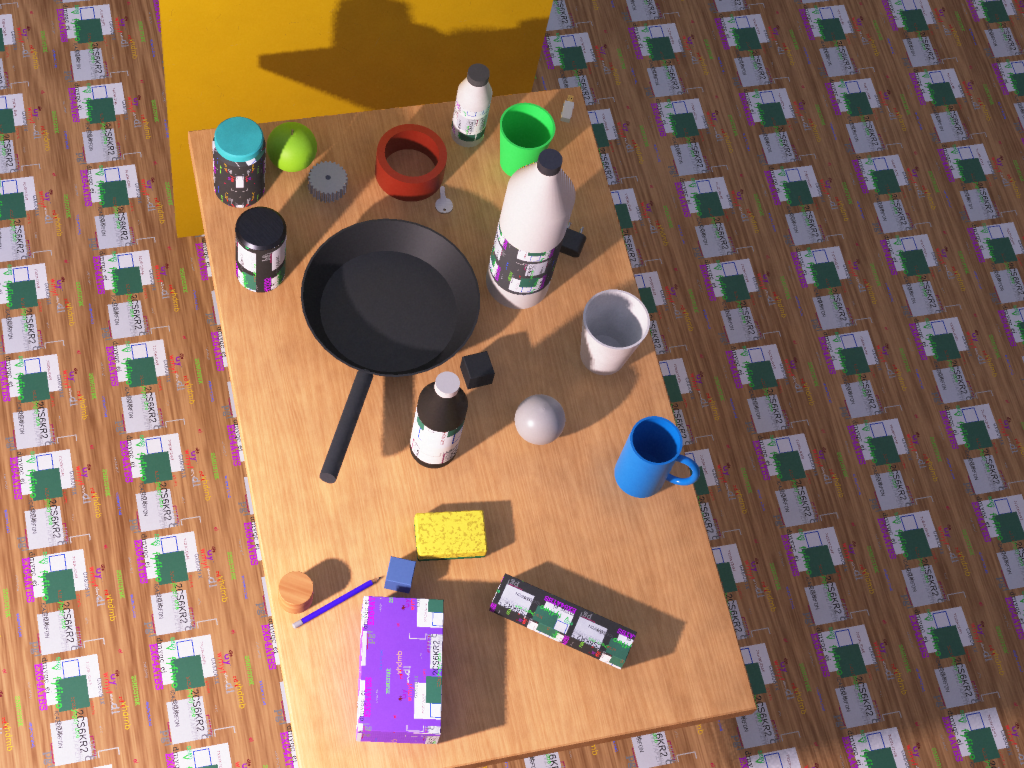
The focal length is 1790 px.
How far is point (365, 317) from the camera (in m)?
2.424
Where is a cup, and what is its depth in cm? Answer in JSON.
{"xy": [524, 135], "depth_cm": 255.5}
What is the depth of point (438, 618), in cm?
220.3
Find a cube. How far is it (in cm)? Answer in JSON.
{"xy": [477, 370], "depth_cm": 237.7}
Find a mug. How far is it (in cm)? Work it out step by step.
Position in the image: (656, 448)
Edge pixels: (641, 419), (661, 487)
Size in pixels = √((661 - 641)² + (487 - 419)²) = 71 px
Real size ≈ 9.1 cm
Depth = focal length × real size / size in pixels = 1790 × 9.1 / 71 = 229.4 cm
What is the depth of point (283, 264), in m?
2.394
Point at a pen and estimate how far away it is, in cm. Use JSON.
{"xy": [334, 603], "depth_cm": 224.1}
